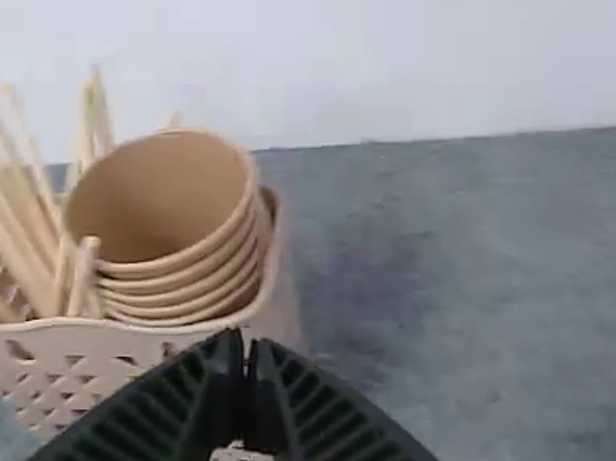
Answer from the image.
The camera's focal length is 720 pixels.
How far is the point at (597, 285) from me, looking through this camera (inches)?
17.3 in from the camera.
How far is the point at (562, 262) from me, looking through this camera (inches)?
17.8 in from the camera.
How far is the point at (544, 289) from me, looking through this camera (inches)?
17.4 in from the camera.
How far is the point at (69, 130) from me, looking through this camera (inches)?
23.6 in from the camera.
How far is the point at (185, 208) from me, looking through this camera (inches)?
14.1 in from the camera.
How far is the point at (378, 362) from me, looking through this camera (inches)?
16.7 in from the camera.
